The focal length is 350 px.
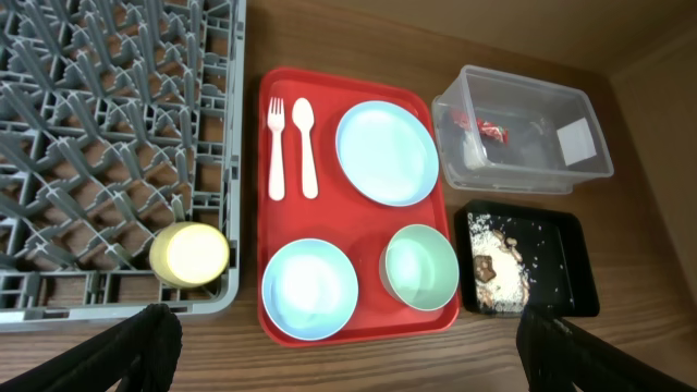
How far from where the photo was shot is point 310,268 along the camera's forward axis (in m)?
0.468

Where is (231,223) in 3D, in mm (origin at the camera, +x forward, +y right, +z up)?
(360, -120, -27)

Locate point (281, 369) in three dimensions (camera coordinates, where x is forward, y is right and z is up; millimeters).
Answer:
(425, -82, -209)

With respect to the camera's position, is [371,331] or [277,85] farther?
[277,85]

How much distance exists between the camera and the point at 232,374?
40.4cm

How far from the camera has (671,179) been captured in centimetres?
80.5

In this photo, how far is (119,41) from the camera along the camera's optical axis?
1.552 ft

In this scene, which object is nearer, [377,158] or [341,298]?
[341,298]

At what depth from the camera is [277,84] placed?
0.546 meters

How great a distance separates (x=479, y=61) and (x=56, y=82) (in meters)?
0.734

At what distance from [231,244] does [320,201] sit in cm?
17.9

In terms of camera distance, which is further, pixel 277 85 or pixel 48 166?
pixel 277 85

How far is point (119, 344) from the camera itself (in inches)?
2.83

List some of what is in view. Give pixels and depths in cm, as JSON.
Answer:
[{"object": "black tray", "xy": [577, 261], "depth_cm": 63.5}, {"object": "yellow cup", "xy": [191, 253], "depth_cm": 33.0}, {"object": "food scraps", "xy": [490, 267], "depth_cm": 56.8}]

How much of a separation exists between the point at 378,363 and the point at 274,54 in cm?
48.8

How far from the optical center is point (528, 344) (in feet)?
0.294

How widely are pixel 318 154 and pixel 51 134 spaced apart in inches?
12.82

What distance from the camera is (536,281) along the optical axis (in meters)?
0.612
